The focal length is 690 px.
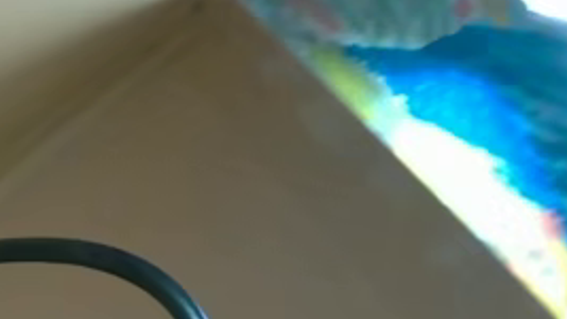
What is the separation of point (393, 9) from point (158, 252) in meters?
1.78

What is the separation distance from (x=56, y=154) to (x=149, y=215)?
16.0 centimetres

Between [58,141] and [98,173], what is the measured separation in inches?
3.07

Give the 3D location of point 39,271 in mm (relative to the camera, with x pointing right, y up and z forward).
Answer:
(-324, -148, 892)

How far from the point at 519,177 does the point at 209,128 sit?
1643 millimetres

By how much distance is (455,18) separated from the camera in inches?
96.42

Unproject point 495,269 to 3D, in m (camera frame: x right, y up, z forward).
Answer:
(0.255, -0.132, 0.870)

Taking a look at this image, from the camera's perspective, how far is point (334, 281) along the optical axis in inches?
34.67

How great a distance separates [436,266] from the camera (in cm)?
87.6

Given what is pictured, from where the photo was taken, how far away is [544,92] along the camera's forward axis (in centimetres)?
239.1

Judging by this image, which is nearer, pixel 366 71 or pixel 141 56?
pixel 141 56

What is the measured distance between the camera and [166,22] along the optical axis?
3.124ft

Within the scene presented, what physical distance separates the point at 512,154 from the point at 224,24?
5.335ft

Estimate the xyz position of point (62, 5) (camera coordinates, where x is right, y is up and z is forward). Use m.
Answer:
(-0.256, 0.178, 0.771)

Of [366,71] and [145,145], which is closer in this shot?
[145,145]

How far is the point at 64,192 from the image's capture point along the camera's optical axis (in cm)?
92.0

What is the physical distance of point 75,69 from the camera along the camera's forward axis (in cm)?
89.5

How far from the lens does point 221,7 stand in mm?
963

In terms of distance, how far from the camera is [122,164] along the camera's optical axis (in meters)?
0.93

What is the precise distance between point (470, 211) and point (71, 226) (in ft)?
5.43

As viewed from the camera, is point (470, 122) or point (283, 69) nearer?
point (283, 69)
